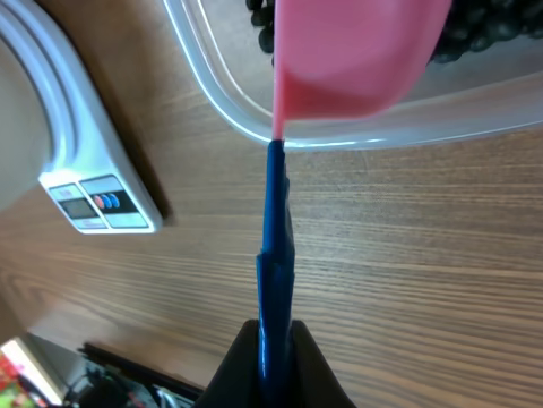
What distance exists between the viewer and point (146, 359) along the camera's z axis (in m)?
0.56

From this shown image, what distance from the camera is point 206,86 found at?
13.4cm

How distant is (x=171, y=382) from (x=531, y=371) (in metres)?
0.47

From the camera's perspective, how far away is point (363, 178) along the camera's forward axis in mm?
203

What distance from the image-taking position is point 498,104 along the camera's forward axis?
91 millimetres

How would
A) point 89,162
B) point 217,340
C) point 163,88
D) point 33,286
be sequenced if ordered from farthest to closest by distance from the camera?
1. point 33,286
2. point 217,340
3. point 89,162
4. point 163,88

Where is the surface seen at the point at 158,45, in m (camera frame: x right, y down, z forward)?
(-0.073, -0.102, 0.237)

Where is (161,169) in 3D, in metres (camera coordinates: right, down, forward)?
(-0.090, -0.028, 0.301)

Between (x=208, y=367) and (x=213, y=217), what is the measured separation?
0.806 ft

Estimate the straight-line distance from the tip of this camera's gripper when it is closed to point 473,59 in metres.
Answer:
0.12

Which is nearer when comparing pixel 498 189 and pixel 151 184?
pixel 498 189

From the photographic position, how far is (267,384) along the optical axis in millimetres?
67

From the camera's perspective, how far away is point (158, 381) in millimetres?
546

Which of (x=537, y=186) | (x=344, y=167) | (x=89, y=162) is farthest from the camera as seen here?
(x=89, y=162)

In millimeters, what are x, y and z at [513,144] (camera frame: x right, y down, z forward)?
(104, -26, 155)

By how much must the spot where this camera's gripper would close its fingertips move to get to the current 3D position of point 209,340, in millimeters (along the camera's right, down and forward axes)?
(-69, 117, 313)

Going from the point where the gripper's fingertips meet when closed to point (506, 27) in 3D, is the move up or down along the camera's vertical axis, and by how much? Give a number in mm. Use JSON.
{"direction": "up", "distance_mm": 90}

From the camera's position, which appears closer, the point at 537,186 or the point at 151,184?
the point at 537,186

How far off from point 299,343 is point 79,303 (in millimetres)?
627

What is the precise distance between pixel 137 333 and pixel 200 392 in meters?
0.12

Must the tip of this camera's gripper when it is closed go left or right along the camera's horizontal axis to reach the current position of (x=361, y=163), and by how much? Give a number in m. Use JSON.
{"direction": "right", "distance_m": 0.048}

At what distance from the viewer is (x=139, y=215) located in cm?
31.7

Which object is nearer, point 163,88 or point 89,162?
point 163,88

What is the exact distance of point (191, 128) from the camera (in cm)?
25.8

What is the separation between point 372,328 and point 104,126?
25.1cm

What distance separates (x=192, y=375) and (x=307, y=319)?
27.4 cm

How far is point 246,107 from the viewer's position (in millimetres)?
133
